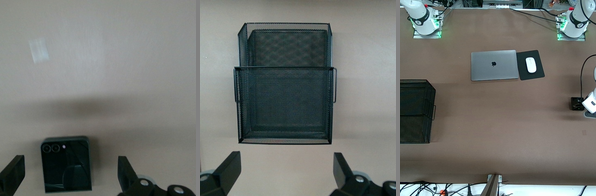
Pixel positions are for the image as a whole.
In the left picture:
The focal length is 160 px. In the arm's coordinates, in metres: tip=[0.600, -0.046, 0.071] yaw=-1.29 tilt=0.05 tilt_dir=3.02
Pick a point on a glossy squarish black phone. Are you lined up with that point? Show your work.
Glossy squarish black phone: pixel (66, 163)
Going straight down, the gripper lands at: (75, 137)
Error right in the picture ≈ -0.013 m
Error up in the picture ≈ -0.036 m
Picture right, in the arm's axes = (cos(yaw), sin(yaw)) = (cos(-1.29), sin(-1.29)) = (0.277, -0.961)
Picture up, in the arm's axes = (-sin(yaw), cos(yaw)) = (0.961, 0.277)
Move = error right * picture right + error up * picture up = -0.013 * (0.277, -0.961) + (-0.036) * (0.961, 0.277) = (-0.038, 0.003) m
Target = tip + move = (0.600, -0.046) + (-0.038, 0.003) = (0.562, -0.043) m
Length of the move = sqrt((-0.038)^2 + 0.003^2) = 0.038 m
Lined up (within 0.02 m)? 0.038 >= 0.02, so no
